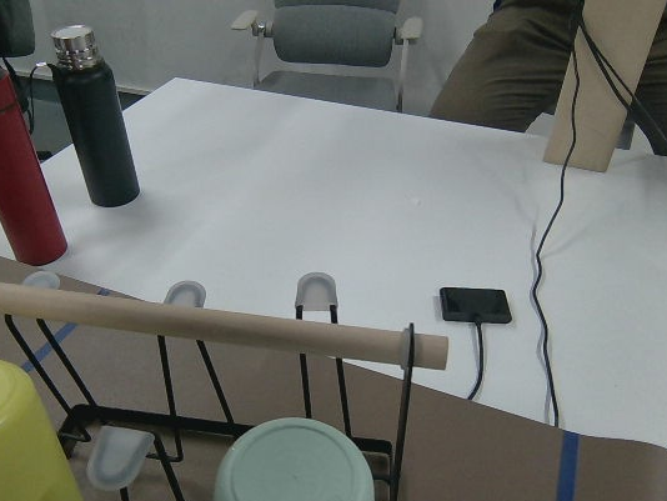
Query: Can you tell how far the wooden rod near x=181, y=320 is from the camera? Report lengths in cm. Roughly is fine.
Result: 24 cm
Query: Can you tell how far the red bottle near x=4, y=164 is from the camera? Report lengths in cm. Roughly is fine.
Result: 63 cm
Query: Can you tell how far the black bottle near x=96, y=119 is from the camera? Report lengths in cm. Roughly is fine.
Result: 74 cm
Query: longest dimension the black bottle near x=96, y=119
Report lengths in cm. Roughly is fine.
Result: 23 cm
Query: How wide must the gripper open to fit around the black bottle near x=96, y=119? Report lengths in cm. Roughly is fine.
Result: 7 cm
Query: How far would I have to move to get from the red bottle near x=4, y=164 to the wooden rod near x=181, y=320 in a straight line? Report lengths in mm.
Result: 498 mm
